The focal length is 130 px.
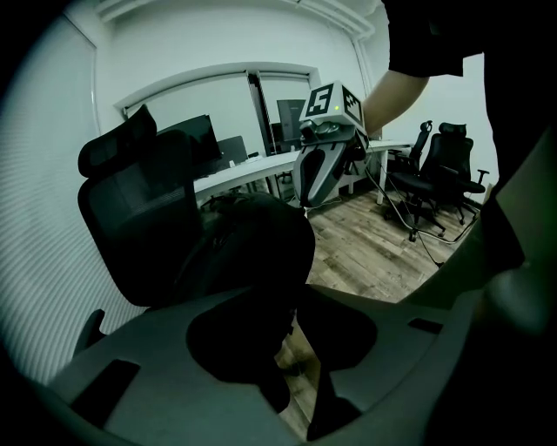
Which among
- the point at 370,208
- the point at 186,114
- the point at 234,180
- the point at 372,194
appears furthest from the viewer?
the point at 372,194

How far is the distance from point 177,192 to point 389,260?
140.8cm

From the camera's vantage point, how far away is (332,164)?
17.4cm

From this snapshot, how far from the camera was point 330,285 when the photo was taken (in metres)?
0.87

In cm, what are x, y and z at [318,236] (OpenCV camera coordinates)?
(39.9, 17.3, 132.5)

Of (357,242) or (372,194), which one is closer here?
(357,242)

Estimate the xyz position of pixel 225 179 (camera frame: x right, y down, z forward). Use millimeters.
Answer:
(-293, -223, 669)

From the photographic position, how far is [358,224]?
133.1 centimetres

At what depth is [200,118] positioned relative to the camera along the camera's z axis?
0.77 meters

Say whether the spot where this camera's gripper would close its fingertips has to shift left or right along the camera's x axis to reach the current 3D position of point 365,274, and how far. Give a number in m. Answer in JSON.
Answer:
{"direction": "right", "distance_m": 0.640}

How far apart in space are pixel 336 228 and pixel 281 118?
1234mm

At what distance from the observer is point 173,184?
35.4cm

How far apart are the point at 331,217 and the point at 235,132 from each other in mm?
1475

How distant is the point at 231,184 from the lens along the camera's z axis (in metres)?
0.68

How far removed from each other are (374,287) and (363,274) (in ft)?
0.43

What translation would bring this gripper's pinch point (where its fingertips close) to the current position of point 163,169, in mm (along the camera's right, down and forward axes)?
(-391, -220, 222)

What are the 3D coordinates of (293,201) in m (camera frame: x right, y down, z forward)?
(0.210, -0.271, 1.929)

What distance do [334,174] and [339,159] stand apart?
0.02 meters

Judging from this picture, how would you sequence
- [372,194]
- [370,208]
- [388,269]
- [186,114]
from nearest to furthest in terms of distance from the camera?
[388,269] → [186,114] → [370,208] → [372,194]

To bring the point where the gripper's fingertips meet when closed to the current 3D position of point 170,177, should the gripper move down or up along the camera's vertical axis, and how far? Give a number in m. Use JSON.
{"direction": "up", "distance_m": 0.194}

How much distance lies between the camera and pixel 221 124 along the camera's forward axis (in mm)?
1141

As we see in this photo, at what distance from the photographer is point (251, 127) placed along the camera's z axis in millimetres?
1289

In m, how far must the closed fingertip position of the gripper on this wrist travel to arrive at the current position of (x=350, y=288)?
0.96

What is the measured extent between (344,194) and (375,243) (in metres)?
1.11

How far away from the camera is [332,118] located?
0.490 feet

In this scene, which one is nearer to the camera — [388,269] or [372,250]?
[388,269]

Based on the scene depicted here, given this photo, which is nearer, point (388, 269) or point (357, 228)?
point (388, 269)
